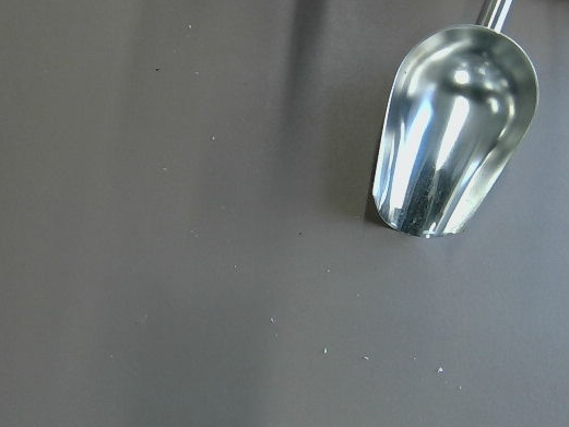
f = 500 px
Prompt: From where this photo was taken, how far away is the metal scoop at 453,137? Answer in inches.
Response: 14.1 in

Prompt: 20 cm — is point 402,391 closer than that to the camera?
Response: No

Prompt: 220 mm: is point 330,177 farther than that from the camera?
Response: Yes

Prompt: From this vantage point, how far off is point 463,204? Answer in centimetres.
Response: 35.3 cm

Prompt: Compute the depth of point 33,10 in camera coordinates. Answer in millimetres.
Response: 393 mm

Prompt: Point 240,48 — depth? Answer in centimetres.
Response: 39.0 cm

